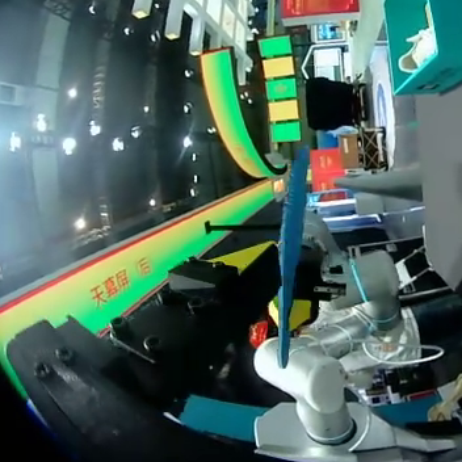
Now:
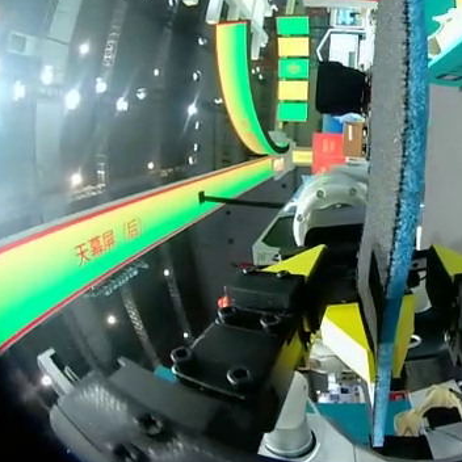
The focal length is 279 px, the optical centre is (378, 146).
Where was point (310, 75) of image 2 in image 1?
[298, 93]
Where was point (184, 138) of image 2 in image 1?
[183, 171]
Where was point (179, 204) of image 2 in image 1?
[186, 236]
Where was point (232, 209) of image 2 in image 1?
[240, 235]
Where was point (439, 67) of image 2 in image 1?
[417, 81]
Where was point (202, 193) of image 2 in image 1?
[208, 223]
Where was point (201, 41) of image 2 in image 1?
[187, 73]
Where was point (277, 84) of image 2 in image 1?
[267, 106]
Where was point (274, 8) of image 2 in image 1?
[255, 31]
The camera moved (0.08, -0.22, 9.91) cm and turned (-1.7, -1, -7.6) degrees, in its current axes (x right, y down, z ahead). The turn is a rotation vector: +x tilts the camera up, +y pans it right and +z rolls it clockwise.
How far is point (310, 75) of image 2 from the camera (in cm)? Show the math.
Match in image 1: (298, 93)
Lens distortion: small
Without the rotation = (298, 93) rotated by (1.7, 1, 7.6) degrees = (311, 75)
Parallax in x = 311 - 310 = 1 px, too small to triangulate
Depth by eye ~ 712.8 cm
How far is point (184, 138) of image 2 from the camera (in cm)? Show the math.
Match in image 1: (183, 171)
Lens distortion: too large to triangulate
Depth by eye ~ 552.2 cm
